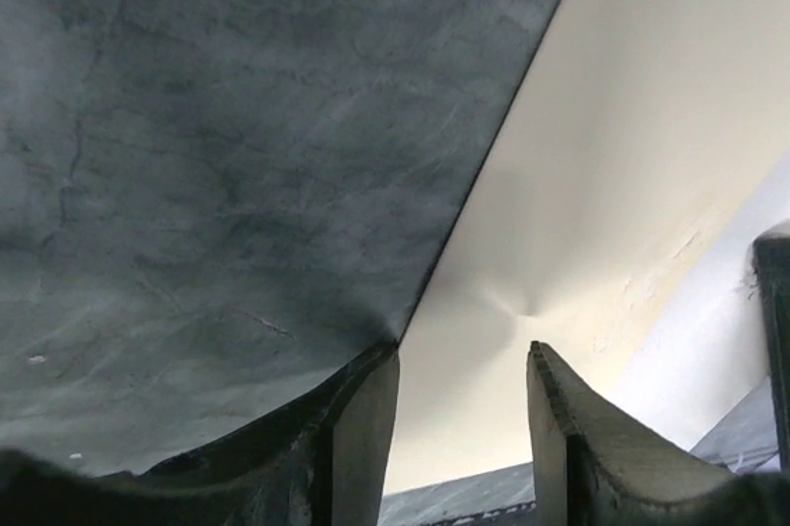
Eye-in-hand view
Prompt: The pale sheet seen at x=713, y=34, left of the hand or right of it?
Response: right

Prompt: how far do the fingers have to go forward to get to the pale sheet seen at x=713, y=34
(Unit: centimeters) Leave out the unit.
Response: 2.9

